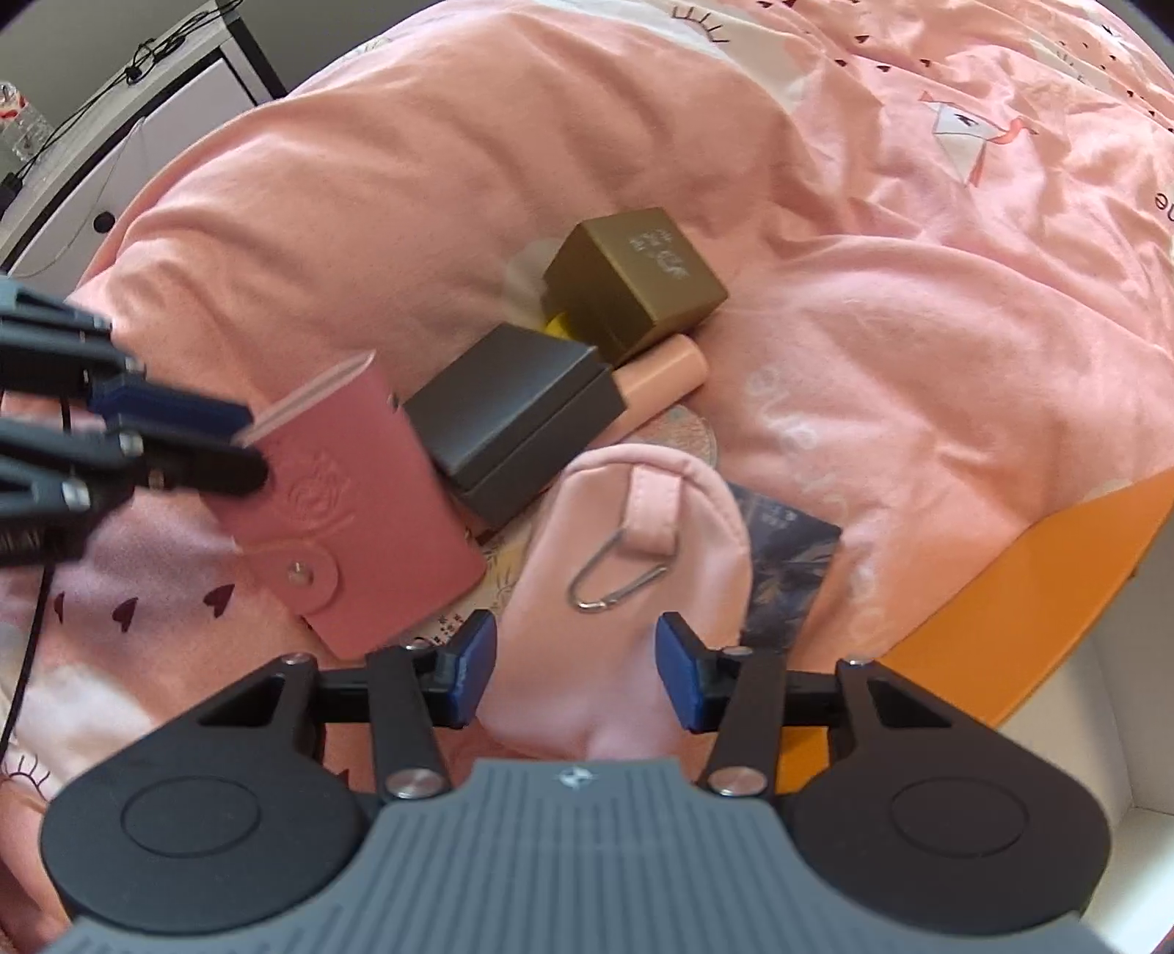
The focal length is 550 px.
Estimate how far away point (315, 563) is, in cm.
16.8
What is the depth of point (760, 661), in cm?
9.3
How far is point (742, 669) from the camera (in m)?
0.090
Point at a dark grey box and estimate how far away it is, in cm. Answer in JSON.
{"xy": [514, 419], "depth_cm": 19.4}
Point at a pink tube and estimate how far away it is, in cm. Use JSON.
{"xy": [661, 375], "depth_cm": 24.1}
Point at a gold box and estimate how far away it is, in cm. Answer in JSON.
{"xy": [635, 276], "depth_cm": 21.2}
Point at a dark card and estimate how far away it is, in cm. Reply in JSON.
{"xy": [786, 566], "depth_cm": 20.6}
